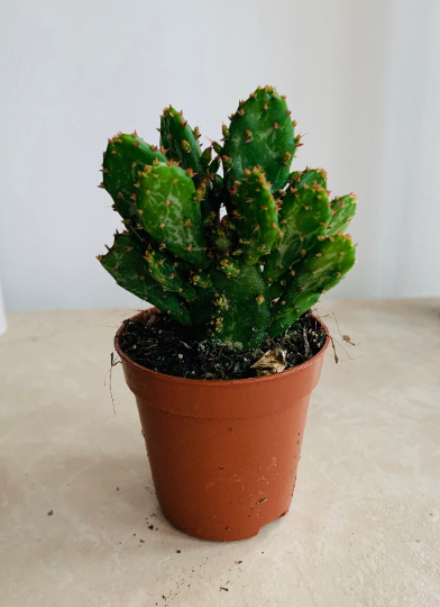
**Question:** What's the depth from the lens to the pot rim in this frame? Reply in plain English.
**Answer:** Estimated at 23.0 centimeters.

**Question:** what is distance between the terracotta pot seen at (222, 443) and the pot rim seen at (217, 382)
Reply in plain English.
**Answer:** Straight line: 2.2 centimeters.

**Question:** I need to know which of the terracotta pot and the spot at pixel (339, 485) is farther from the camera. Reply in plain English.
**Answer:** The spot at pixel (339, 485), by depth.

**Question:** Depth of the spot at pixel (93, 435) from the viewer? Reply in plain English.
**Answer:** The spot at pixel (93, 435) sits about 31.6 centimeters away.

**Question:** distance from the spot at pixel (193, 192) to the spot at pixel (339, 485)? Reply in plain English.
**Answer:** 12.3 centimeters

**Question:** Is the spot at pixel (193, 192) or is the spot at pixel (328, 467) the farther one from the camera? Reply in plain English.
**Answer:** The spot at pixel (328, 467) is farther.

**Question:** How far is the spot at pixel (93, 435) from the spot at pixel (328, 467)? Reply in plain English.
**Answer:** 9.4 centimeters

